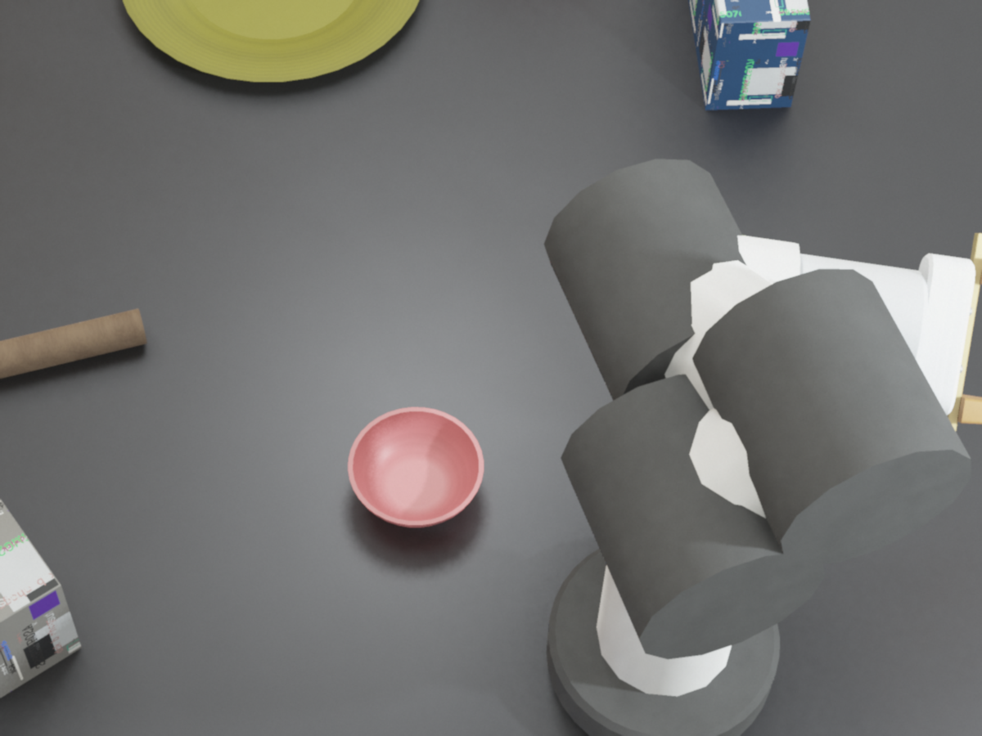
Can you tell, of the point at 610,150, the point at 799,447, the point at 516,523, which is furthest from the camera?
the point at 610,150

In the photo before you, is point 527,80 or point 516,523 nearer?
point 516,523

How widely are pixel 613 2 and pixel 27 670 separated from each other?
68.8 centimetres

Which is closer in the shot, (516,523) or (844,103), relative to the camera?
(516,523)

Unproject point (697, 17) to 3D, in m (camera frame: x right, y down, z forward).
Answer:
(0.156, -0.265, 1.597)

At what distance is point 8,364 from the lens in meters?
1.424

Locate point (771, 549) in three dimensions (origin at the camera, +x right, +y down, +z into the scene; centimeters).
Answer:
(14.8, 9.6, 111.6)

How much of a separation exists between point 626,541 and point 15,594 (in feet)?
1.230

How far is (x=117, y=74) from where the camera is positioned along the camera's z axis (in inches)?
62.45

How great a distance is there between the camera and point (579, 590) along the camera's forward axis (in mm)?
1328

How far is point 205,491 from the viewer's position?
4.590ft

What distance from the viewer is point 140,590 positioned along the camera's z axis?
135.9cm

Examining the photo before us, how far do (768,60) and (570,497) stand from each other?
369 millimetres

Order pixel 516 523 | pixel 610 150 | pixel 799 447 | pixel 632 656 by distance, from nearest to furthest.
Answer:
pixel 799 447
pixel 632 656
pixel 516 523
pixel 610 150

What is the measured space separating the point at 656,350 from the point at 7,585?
0.414m

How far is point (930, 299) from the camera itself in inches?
48.17

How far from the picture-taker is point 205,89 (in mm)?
1581

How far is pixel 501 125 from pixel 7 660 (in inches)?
21.51

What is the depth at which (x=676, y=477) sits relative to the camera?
113.7 centimetres

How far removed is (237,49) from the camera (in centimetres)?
158.9

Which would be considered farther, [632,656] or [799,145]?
[799,145]

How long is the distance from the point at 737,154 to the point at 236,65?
1.240 feet

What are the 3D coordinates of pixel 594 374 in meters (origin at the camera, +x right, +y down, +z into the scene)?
(0.071, 0.004, 1.456)
